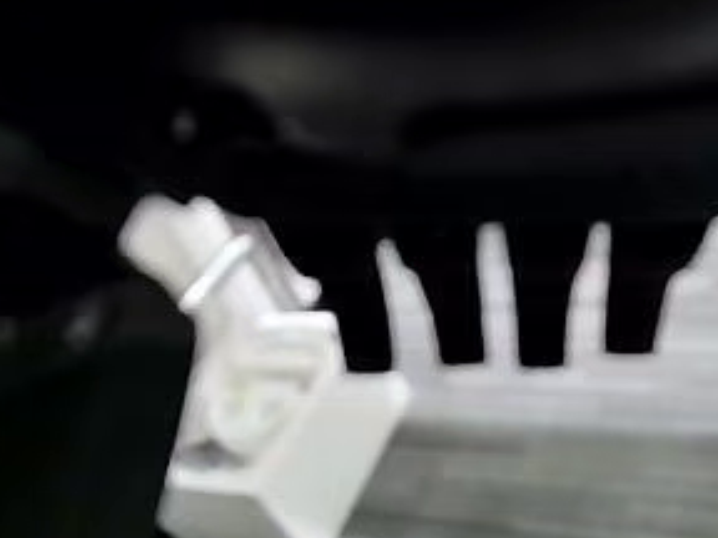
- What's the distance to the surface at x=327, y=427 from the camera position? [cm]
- 78.1 cm.
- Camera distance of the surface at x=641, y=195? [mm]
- 65 mm.
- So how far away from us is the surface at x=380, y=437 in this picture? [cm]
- 81.2 cm.
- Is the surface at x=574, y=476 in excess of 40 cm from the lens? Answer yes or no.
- Yes.
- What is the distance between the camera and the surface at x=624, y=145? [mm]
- 60 mm.
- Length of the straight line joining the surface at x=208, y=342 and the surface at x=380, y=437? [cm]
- 20.7 cm.
